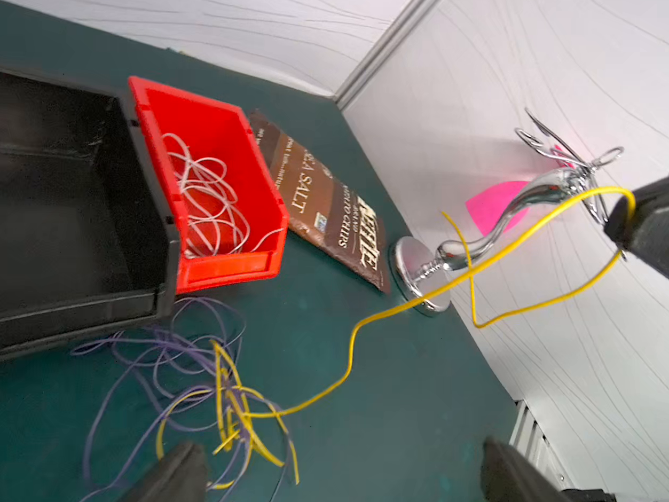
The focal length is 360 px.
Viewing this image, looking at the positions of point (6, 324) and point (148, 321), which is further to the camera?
point (148, 321)

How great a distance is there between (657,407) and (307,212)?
655 millimetres

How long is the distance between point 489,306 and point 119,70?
0.705 meters

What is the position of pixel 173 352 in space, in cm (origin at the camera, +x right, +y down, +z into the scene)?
(-13.7, 8.1, 30.7)

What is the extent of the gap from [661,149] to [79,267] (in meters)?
0.764

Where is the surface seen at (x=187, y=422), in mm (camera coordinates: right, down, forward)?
(-117, 128, 287)

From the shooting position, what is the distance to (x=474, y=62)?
0.683m

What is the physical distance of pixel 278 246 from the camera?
1.233ft

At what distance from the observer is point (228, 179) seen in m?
0.419

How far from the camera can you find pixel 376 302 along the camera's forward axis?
0.540 meters

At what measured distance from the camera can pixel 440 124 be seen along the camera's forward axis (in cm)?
73.3

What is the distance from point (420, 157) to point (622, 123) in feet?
1.119

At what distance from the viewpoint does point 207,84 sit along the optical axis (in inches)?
20.91

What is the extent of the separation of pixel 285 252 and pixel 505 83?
0.510 metres

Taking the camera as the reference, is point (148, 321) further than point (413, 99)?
No

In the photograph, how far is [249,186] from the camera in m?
0.401

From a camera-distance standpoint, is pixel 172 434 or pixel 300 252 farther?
pixel 300 252

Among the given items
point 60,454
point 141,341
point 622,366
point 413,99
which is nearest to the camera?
point 60,454

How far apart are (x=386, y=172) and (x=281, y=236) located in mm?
496

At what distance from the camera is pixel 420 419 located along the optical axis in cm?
47.4

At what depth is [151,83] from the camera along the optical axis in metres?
0.334

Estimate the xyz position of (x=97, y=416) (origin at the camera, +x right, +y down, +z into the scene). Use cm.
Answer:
(-16.5, 10.8, 25.2)

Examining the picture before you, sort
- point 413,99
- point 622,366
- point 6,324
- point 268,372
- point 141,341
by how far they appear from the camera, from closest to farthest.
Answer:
point 6,324, point 141,341, point 268,372, point 622,366, point 413,99
